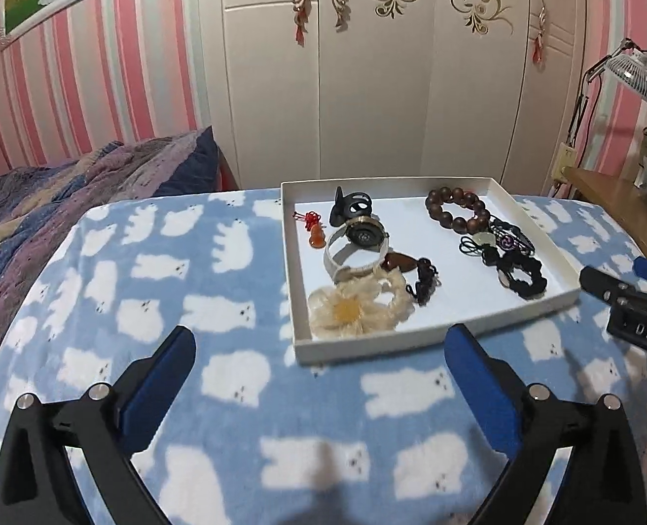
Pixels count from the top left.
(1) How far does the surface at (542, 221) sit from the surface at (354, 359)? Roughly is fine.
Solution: roughly 0.38 m
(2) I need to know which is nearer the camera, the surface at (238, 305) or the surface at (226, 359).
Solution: Going with the surface at (226, 359).
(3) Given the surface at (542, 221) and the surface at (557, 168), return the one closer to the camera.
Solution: Should be the surface at (542, 221).
